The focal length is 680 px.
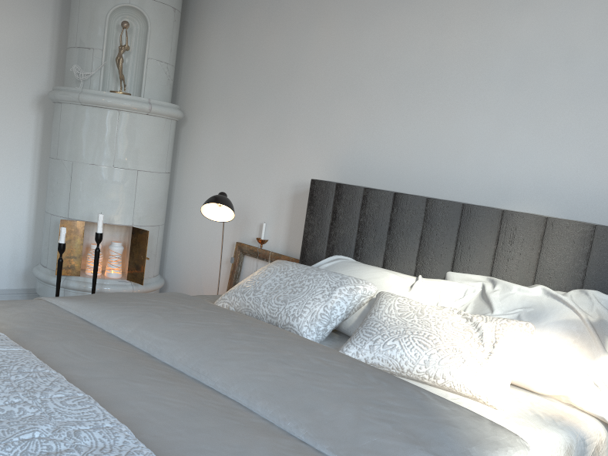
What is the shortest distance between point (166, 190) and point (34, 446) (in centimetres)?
306

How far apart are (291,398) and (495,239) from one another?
1291 mm

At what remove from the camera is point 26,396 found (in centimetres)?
126

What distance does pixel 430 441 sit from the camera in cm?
148

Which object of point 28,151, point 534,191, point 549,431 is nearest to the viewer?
point 549,431

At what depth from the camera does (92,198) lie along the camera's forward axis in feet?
12.3

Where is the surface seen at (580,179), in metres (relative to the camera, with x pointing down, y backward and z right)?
(-0.17, -2.49, 0.99)

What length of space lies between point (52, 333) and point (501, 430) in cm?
120

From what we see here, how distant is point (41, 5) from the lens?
408cm

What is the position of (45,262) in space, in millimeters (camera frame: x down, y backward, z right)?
(198, -3894, -1495)

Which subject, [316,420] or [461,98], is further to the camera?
[461,98]

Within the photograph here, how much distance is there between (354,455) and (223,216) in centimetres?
190

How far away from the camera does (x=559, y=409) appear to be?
1.95m

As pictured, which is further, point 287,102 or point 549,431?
point 287,102

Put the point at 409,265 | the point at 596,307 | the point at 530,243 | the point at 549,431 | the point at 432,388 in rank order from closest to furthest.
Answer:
the point at 549,431 < the point at 432,388 < the point at 596,307 < the point at 530,243 < the point at 409,265

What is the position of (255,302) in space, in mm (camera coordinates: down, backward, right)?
(260, -2376, -170)

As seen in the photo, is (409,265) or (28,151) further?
(28,151)

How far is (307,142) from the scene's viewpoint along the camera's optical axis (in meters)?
3.49

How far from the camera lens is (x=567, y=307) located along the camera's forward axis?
2.14m

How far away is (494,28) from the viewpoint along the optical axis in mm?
2769

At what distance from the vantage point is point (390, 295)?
7.37 feet

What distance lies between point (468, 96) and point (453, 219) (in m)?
0.54

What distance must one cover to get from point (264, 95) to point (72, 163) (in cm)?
112
